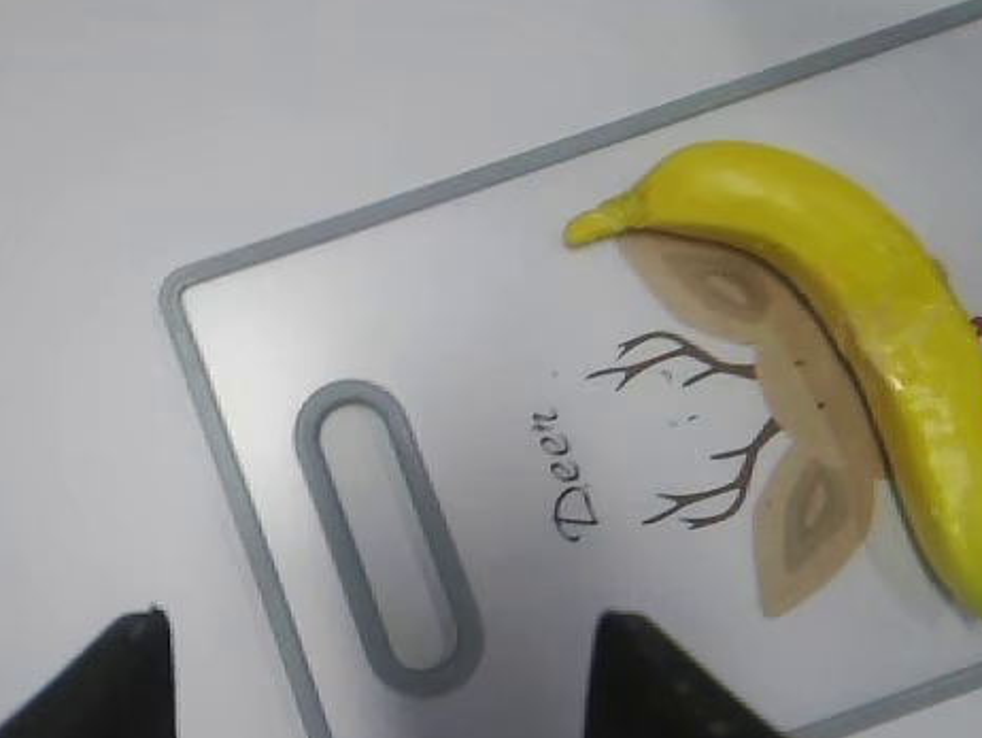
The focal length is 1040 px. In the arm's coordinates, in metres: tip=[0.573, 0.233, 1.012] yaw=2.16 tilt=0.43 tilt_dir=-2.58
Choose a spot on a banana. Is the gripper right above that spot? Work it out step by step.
Banana: at (764, 200)
Spot straight below the gripper: (357, 558)
Gap right in the image ≈ 0.126 m
Gap up in the image ≈ 0.117 m
Image right, in the arm's axes = (cos(yaw), sin(yaw)) = (cos(2.16), sin(2.16)) = (-0.556, 0.831)
Image up, in the arm's axes = (-sin(yaw), cos(yaw)) = (-0.831, -0.556)
Move = gap right × image right + gap up × image up = 0.126 × (-0.556, 0.831) + 0.117 × (-0.831, -0.556) = (-0.167, 0.040) m
New position = tip + move = (0.573, 0.233) + (-0.167, 0.040) = (0.406, 0.273) m
Distance to move = √((-0.167)² + 0.040²) = 0.172 m
Lined up (within 0.02 m)? 0.172 ≥ 0.02, so no
